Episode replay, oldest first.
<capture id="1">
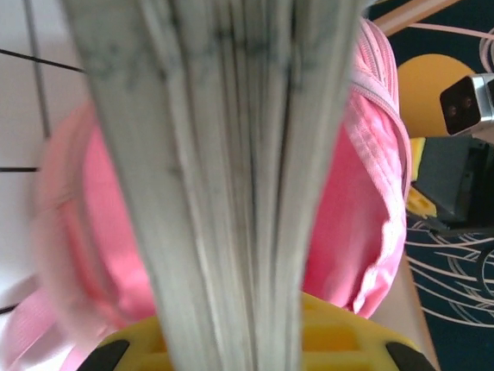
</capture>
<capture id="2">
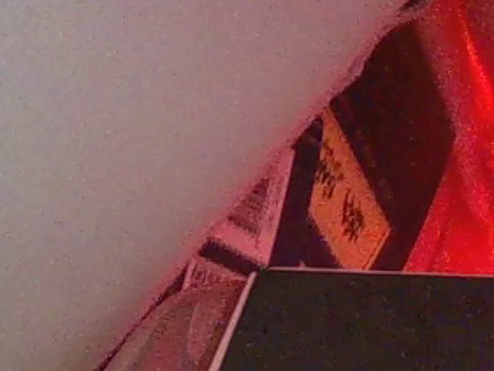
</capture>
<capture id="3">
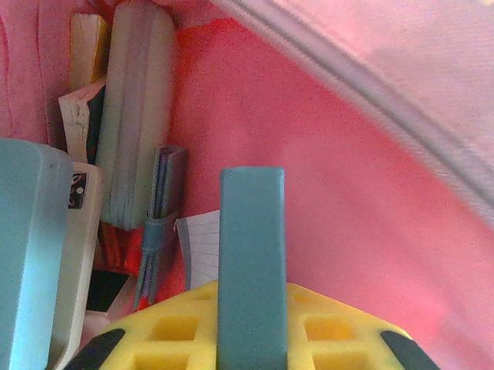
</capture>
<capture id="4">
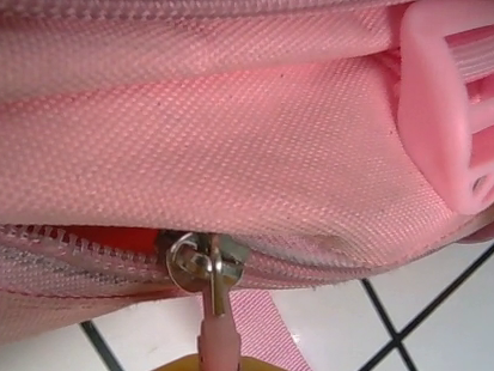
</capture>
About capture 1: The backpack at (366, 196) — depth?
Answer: approximately 200 millimetres
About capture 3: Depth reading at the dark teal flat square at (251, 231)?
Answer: approximately 62 millimetres
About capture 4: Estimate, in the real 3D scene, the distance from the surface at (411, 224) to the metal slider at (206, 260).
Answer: approximately 48 millimetres
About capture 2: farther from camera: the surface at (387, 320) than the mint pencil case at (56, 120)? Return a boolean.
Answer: false
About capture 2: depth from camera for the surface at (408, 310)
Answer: approximately 84 millimetres
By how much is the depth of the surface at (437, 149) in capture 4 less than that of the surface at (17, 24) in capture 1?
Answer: 186 millimetres
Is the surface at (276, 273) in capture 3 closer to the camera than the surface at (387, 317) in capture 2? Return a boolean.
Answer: true
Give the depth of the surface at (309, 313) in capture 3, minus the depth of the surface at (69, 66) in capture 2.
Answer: -34 millimetres
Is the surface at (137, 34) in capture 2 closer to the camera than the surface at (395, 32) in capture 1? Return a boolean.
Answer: true
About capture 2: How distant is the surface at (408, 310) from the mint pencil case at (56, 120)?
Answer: approximately 56 millimetres
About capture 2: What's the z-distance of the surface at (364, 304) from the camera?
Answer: approximately 86 millimetres
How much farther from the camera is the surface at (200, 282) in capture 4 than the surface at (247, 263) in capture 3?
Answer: 26 millimetres
